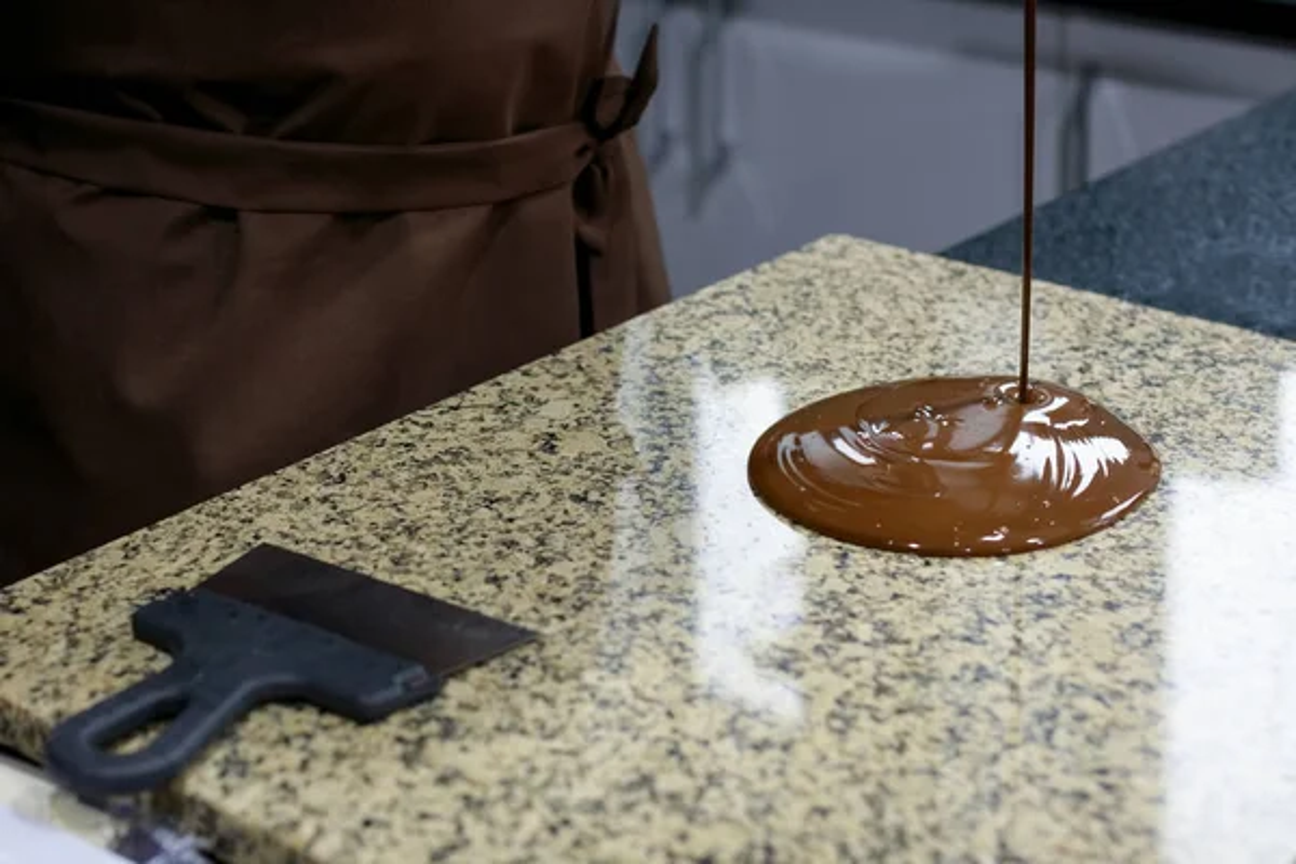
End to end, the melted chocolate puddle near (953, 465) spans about 0.23 m.
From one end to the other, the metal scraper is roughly 0.25 m.
